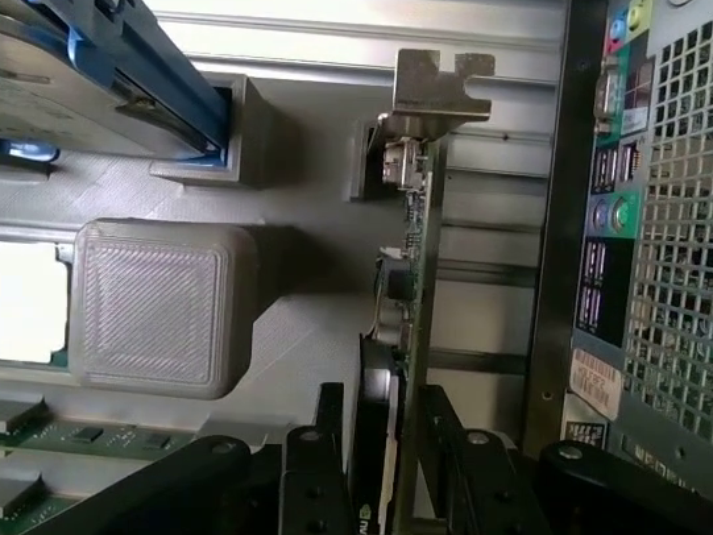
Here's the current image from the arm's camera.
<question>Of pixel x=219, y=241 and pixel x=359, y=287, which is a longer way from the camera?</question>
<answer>Pixel x=359, y=287</answer>
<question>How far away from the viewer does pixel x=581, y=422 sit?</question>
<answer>~217 millimeters</answer>
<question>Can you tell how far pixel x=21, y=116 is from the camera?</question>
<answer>~152 millimeters</answer>
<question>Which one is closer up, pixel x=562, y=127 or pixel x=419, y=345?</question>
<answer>Pixel x=419, y=345</answer>
